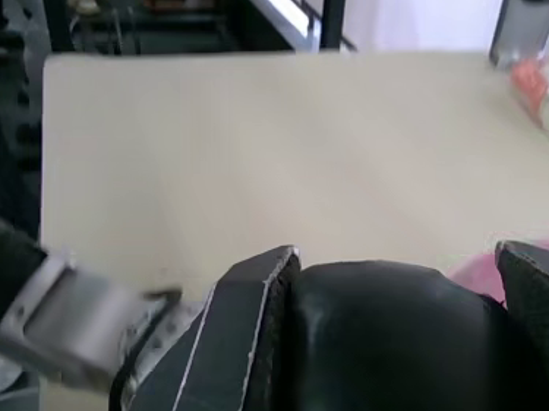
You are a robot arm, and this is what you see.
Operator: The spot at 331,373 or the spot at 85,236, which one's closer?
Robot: the spot at 331,373
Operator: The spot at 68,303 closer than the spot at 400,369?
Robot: no
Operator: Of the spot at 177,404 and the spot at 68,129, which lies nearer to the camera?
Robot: the spot at 177,404
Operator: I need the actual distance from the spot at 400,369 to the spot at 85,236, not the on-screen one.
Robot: 497 millimetres
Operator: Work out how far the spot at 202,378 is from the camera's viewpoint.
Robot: 64 millimetres
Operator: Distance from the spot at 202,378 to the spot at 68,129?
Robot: 671 millimetres
